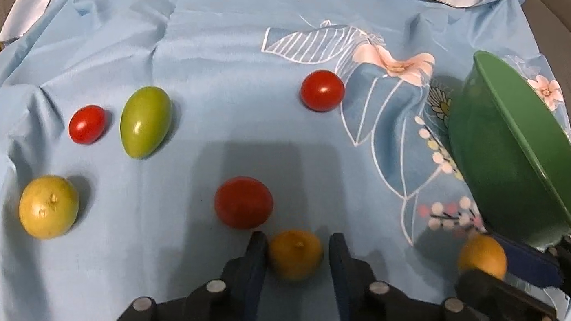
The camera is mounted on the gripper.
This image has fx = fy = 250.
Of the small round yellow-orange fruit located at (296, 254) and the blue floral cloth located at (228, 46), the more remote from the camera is the blue floral cloth.
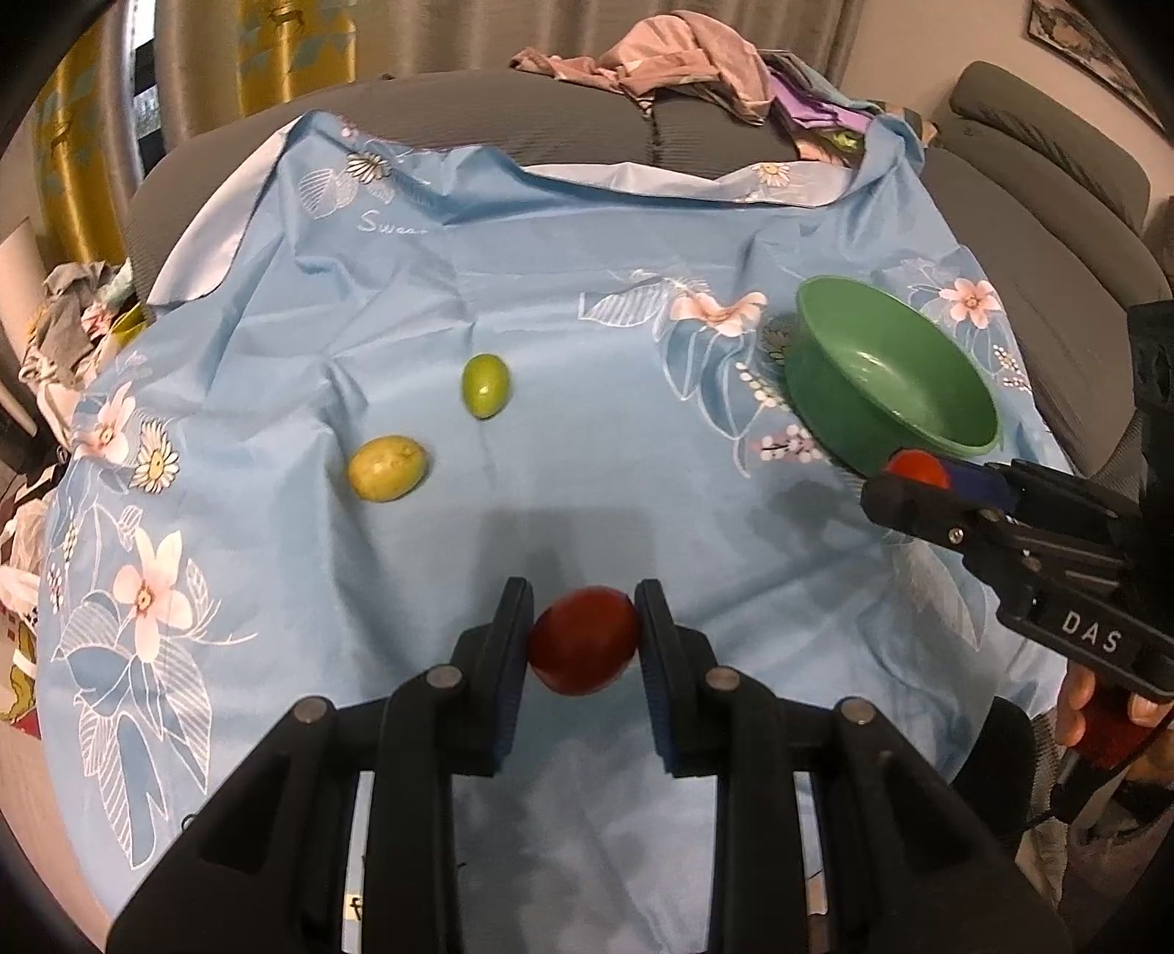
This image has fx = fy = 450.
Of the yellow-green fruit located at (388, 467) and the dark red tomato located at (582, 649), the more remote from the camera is the yellow-green fruit.
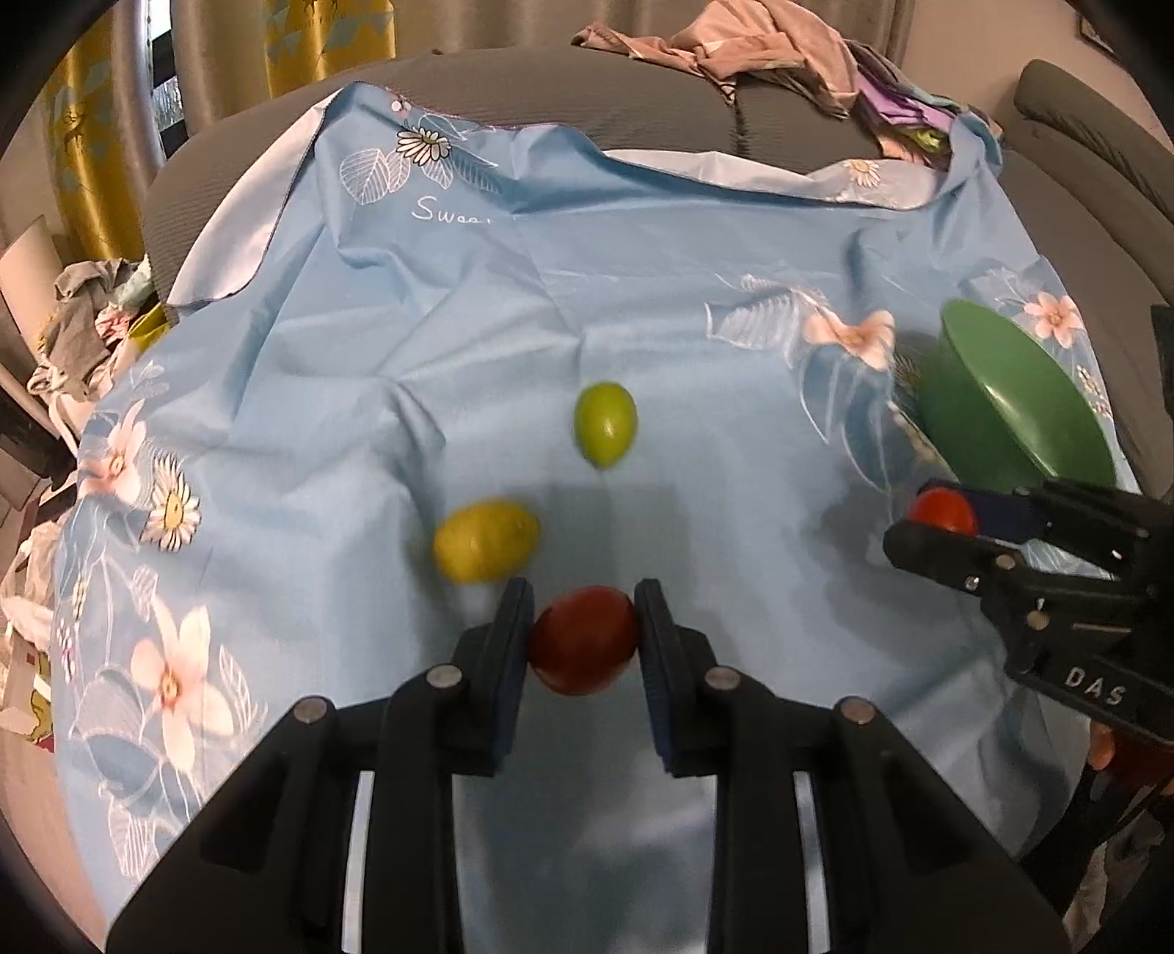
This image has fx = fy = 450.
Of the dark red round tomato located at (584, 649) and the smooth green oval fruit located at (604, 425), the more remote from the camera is the smooth green oval fruit.
